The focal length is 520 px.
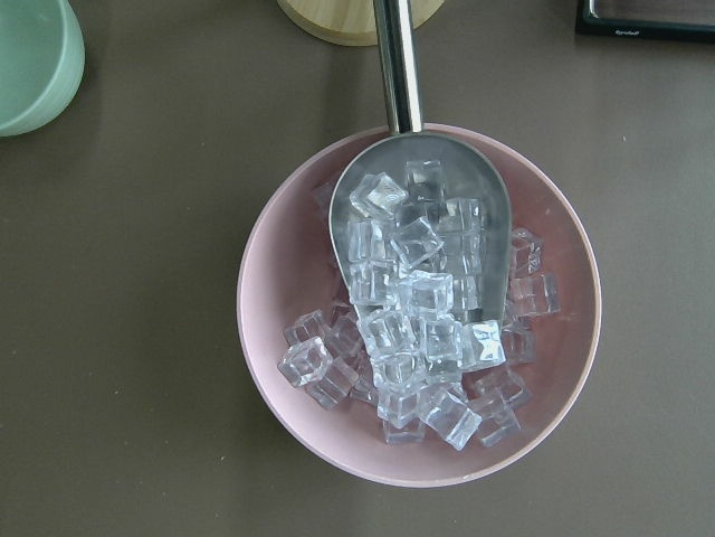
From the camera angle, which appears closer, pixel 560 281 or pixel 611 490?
pixel 560 281

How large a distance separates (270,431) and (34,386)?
0.194 meters

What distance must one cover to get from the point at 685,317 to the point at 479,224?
0.608ft

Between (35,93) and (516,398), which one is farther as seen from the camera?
(35,93)

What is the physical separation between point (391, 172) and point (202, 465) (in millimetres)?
266

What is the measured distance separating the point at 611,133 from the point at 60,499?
19.62 inches

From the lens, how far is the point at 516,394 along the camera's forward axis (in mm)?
309

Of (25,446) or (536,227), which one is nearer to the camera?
(536,227)

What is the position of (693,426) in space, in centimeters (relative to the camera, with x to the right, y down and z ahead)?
(23.1, 11.1, 35.6)

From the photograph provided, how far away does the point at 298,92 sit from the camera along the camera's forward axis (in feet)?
1.288

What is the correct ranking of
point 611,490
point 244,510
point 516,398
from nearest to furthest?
point 516,398
point 611,490
point 244,510

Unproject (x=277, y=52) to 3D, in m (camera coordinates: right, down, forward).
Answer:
(-0.062, -0.164, 0.396)

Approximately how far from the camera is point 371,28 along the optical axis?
377mm

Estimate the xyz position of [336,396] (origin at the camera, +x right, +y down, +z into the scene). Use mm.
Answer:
(-14, 82, 325)

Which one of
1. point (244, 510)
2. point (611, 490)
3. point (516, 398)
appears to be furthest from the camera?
point (244, 510)

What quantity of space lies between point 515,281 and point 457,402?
0.087 m

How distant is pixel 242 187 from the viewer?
39.5 centimetres

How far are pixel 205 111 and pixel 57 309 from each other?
19.4 centimetres

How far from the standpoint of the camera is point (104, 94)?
0.409m

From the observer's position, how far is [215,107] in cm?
39.9

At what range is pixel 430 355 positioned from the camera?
0.285 meters

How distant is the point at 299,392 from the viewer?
0.322m

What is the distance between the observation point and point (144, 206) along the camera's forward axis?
40.3 centimetres
